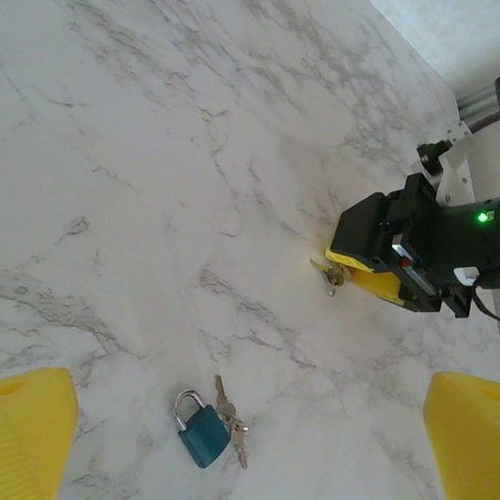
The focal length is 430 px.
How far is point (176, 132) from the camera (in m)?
0.29
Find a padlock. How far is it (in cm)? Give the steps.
Location: (205, 436)
Endpoints: (179, 393), (218, 456)
Size in pixels = sqrt((218 - 179)^2 + (456 - 393)^2) = 74 px
Real size: about 4.1 cm
Distance = focal length * real size / size in pixels = 430 * 4.1 / 74 = 23.8 cm
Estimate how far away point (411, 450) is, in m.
0.40
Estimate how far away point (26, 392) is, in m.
0.08
